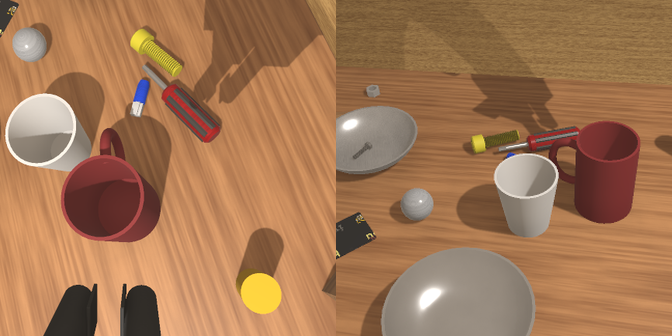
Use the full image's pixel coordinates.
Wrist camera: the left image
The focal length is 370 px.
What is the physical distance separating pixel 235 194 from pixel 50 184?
207 mm

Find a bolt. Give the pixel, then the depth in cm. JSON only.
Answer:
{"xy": [155, 53], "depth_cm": 41.6}

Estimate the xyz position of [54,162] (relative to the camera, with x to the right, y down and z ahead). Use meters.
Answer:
(-0.106, -0.005, 0.343)

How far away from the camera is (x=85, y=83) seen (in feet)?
1.444

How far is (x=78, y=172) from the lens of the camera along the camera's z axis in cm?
31.7

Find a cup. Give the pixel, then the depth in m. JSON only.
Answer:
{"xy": [47, 133], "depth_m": 0.409}

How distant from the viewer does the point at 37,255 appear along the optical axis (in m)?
0.404

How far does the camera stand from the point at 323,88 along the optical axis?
0.406 meters

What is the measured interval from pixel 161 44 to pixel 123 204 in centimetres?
19.3

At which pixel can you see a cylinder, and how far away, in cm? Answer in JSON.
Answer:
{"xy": [258, 291], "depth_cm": 30.7}

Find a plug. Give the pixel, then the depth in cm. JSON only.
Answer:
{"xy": [139, 99], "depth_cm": 41.4}

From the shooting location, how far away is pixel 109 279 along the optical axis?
39.0 cm

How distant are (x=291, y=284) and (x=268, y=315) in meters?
0.037

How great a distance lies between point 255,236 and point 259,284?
0.080m

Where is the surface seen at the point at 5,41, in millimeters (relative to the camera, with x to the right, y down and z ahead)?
(-209, -164, 466)

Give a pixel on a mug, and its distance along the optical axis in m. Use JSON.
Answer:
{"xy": [109, 196], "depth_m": 0.404}

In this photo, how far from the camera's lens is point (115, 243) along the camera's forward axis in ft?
1.302

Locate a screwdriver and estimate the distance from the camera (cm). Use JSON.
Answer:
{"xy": [187, 109], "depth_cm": 39.3}

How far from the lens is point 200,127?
0.388 m

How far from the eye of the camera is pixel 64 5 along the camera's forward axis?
0.466 meters
